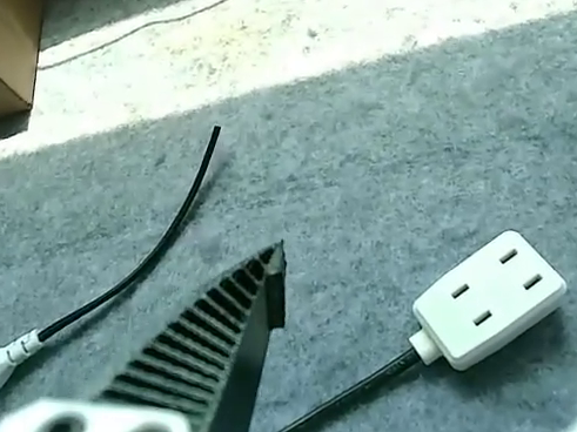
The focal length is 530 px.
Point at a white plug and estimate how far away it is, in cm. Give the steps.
Position in the image: (503, 288)
Endpoints: (416, 351), (544, 260)
Apparent span = √((544 − 416)² + (351 − 260)²) = 157 px
Real span ≈ 5.8 cm
Distance = focal length × real span ÷ apparent span = 530 × 5.8 ÷ 157 = 19.6 cm
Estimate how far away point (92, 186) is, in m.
0.289
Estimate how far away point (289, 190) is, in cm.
25.8
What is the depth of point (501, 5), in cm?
28.3
